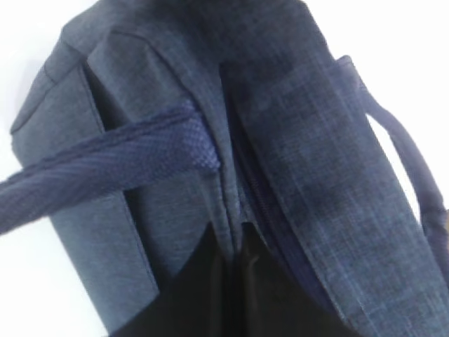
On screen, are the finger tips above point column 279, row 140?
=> no
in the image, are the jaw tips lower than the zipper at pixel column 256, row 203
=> yes
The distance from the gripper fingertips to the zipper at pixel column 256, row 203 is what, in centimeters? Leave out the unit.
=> 2.6
